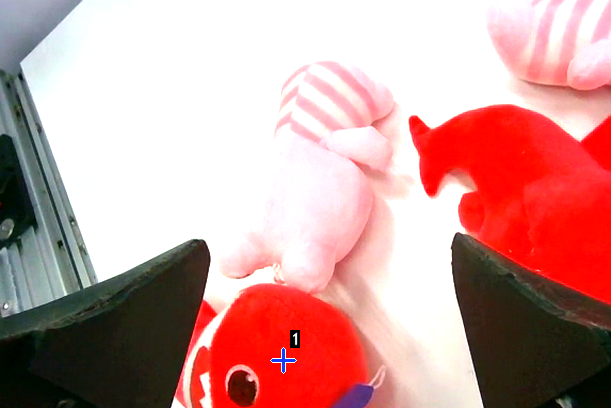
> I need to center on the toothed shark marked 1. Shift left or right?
Left.
